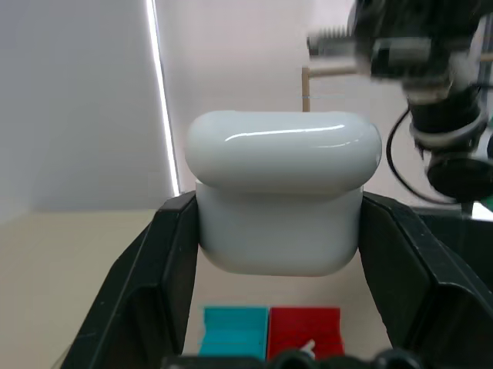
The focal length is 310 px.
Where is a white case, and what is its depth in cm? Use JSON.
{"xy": [284, 193], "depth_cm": 8.5}
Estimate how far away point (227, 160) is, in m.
0.074
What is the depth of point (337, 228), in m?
0.087
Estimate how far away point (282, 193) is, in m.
0.085
